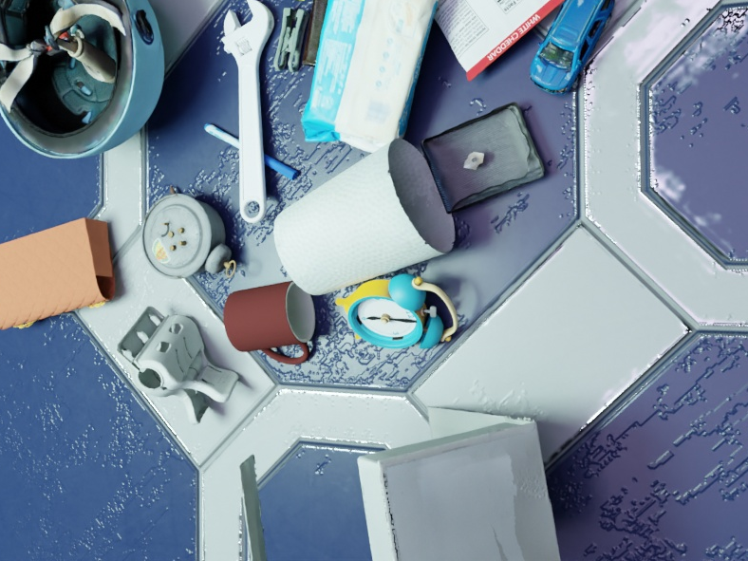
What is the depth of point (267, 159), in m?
1.058
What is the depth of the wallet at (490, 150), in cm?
94.1
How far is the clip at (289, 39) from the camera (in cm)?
103.9
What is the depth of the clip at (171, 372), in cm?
104.2
